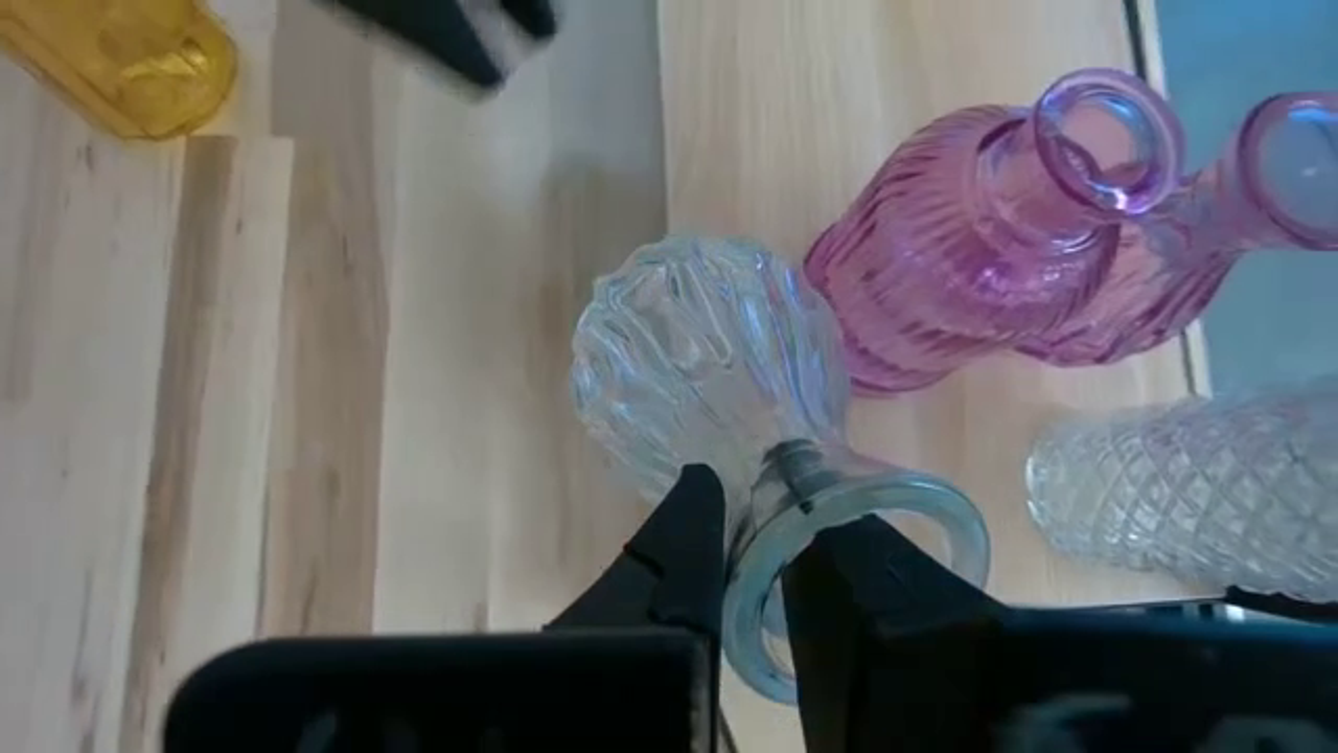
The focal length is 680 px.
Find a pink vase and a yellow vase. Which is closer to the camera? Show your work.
Pink vase: at (958, 262), depth: about 15.8 cm
Yellow vase: at (136, 55), depth: about 24.6 cm
Compare the depths: 15.8 < 24.6
Answer: pink vase
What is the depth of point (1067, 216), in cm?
13.9
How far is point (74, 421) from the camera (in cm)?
26.2
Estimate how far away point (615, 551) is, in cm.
27.2
